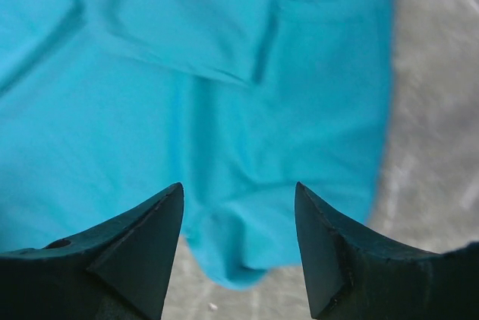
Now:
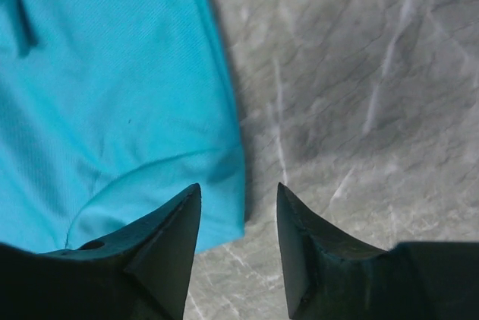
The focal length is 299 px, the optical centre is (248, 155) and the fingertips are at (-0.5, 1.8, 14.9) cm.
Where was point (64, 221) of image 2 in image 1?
[200, 208]
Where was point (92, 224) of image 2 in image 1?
[220, 216]
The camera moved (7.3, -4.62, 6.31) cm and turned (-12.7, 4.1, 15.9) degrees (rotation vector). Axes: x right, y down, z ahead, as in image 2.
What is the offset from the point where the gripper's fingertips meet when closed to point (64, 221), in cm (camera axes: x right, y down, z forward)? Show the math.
In image 1: (200, 208)
Lens distortion: small
Without the rotation = (200, 208) rotated by (12.7, -4.1, -15.9) degrees = (186, 156)
Parallax in x = 186 - 64 = 122 px
Pixels from centre = 186 - 248 = -62 px
Depth = (focal length * move right - pixels from centre * move ahead) / parallax = (299 * 7.3 - (-62) * 6.31) / 122 = (2182.7 - (-391.22)) / 122 = 2573.92 / 122 = 21.1 cm
Right of the camera = (x - centre x) * depth / focal length = (64 - 248) * 21.1 / 299 = -13.0 cm
Down from the camera = (y - centre y) * depth / focal length = (221 - 155) * 21.1 / 299 = 4.7 cm
From the fingertips = (right, down, depth) - fingertips = (-13.0, 4.7, 21.1) - (-0.5, 1.8, 14.9) = (-12.5, 2.9, 6.2) cm
Would the fingertips close on that exact spot? no
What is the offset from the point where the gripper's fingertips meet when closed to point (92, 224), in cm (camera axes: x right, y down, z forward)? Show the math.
In image 1: (220, 216)
Lens distortion: small
Without the rotation = (220, 216) rotated by (12.7, -4.1, -15.9) degrees = (208, 158)
Parallax in x = 208 - 92 = 116 px
Pixels from centre = 208 - 248 = -40 px
Depth = (focal length * move right - pixels from centre * move ahead) / parallax = (299 * 7.3 - (-40) * 6.31) / 116 = (2182.7 - (-252.4)) / 116 = 2435.1 / 116 = 21.0 cm
Right of the camera = (x - centre x) * depth / focal length = (92 - 248) * 21.0 / 299 = -11.0 cm
Down from the camera = (y - centre y) * depth / focal length = (224 - 155) * 21.0 / 299 = 4.8 cm
From the fingertips = (right, down, depth) - fingertips = (-11.0, 4.8, 21.0) - (-0.5, 1.8, 14.9) = (-10.5, 3.0, 6.1) cm
Would the fingertips close on that exact spot? no
